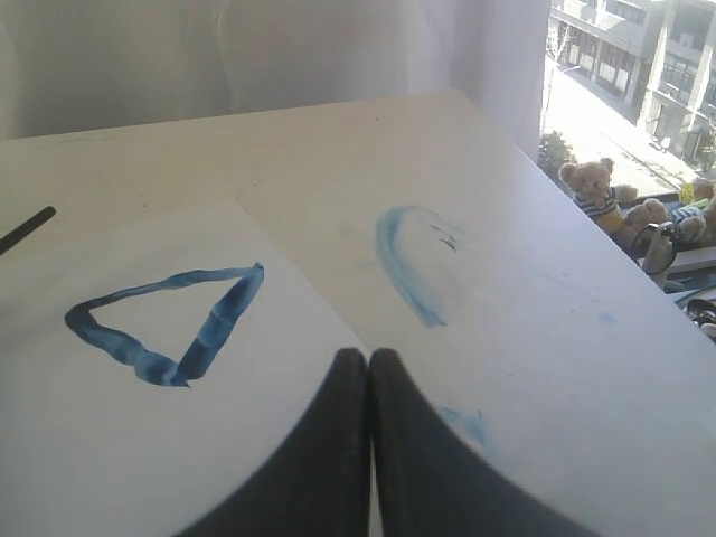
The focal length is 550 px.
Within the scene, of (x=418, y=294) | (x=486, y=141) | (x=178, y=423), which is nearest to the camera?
(x=178, y=423)

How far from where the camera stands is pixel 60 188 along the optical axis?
0.564m

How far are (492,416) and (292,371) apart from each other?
0.394 feet

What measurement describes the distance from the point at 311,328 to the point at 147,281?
14.4cm

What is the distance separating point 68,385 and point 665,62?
1.927 meters

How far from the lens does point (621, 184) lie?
5.627 ft

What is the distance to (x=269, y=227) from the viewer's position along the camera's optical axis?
1.564 feet

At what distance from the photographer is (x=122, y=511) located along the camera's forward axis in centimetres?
27.2

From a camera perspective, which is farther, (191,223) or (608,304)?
(191,223)

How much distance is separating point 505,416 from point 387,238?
0.187 m

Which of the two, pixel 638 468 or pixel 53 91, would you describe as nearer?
pixel 638 468

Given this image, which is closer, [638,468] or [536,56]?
[638,468]

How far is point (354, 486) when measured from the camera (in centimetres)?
7.5

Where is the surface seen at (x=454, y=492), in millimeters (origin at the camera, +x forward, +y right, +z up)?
(67, 12, -30)

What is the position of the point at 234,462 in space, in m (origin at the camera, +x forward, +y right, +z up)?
(0.290, -0.064, -0.114)

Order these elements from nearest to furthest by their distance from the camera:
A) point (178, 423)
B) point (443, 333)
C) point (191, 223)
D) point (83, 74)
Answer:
point (178, 423), point (443, 333), point (191, 223), point (83, 74)

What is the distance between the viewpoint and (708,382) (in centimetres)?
31.4

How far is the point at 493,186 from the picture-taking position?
51.6 cm

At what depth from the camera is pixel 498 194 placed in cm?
50.2

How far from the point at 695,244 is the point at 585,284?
1.152 metres

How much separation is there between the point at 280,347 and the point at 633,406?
0.209 metres

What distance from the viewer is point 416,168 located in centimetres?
55.4

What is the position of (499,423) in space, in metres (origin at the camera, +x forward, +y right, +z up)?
(0.300, 0.078, -0.097)
